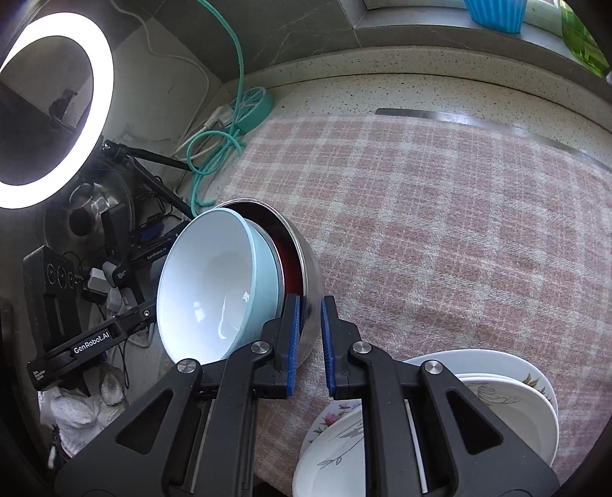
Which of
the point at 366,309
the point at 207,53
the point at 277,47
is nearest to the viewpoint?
the point at 366,309

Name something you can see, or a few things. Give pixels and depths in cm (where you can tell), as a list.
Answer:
- pale blue bowl (213,286): 16.7 cm
- ring light (49,106)
- steel bowl (306,275): 12.5 cm

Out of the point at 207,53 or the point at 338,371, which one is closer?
the point at 338,371

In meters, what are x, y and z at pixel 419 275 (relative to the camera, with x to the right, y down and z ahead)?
(0.085, 0.025, 0.161)

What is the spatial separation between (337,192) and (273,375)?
0.181m

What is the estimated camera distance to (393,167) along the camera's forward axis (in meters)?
0.201

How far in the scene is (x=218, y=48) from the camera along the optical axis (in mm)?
342

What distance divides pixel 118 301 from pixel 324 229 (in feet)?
1.542

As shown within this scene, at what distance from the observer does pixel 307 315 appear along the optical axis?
12.2 cm

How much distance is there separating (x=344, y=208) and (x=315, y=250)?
0.152ft

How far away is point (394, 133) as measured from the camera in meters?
0.215

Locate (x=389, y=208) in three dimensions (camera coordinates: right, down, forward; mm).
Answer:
(70, -28, 190)

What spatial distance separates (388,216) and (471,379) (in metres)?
0.141

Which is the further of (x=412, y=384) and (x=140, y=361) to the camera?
(x=140, y=361)

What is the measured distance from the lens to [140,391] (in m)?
0.312

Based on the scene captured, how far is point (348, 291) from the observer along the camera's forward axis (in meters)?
0.184

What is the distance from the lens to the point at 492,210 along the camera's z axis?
5.77 inches

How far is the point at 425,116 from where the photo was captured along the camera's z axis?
23.3cm
